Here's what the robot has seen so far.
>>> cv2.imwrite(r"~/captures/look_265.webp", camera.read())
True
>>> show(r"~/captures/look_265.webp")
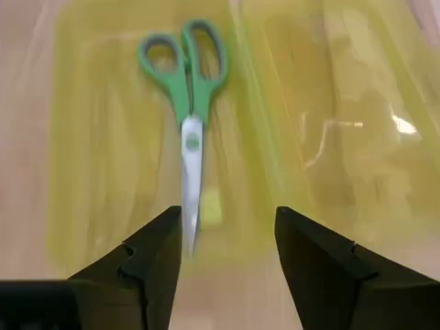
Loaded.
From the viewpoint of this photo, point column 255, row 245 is 201 mm away.
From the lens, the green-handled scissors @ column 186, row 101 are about 225 mm away.
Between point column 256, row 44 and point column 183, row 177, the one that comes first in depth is point column 183, row 177.
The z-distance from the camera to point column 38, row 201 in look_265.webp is 216 mm.
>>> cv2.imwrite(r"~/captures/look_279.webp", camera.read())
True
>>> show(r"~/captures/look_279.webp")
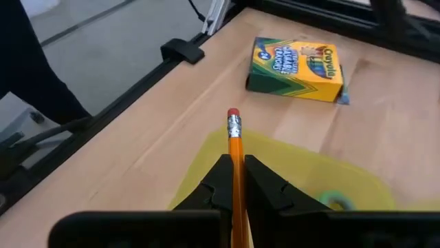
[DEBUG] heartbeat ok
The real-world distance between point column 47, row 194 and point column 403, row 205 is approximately 295 mm.
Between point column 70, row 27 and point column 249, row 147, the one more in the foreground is point column 249, row 147.
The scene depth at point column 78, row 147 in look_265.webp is 229 mm.
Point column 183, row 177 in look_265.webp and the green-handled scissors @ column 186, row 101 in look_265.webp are 58 mm apart.
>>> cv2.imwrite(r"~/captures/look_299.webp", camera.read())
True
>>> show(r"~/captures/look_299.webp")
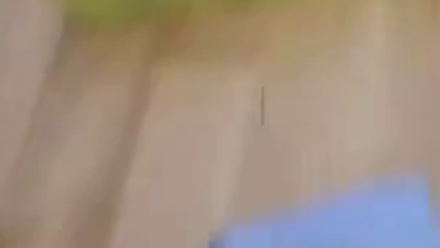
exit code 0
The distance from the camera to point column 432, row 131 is 183 mm.
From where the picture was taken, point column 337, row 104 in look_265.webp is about 237 mm away.
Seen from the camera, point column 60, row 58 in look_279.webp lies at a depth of 1494 mm.
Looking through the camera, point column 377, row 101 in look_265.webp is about 237 mm away.
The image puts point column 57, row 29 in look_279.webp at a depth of 1723 mm.
